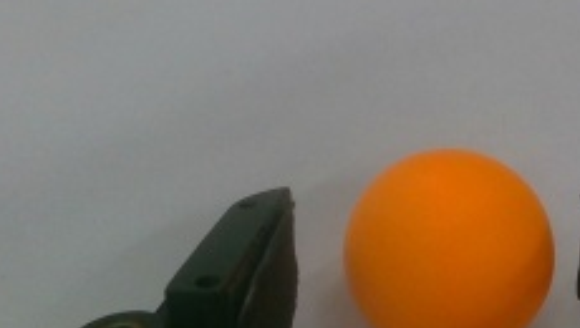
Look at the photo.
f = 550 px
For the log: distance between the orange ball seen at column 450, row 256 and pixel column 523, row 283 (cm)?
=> 1.5 cm
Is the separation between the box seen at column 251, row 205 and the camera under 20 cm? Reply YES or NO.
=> Not visible
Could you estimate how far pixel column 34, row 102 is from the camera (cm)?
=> 15.9 cm
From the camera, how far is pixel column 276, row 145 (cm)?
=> 14.7 cm
